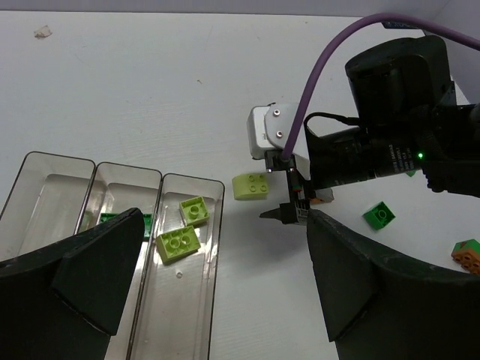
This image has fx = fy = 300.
[request] Right or left: which way would the dark green brick at x=379, y=216 need to move to be horizontally centred in the frame?
[reply] left
[request] Toward which side of the photo does the containers at x=191, y=181 have to be moved to sit in line with the gripper?
[reply] right
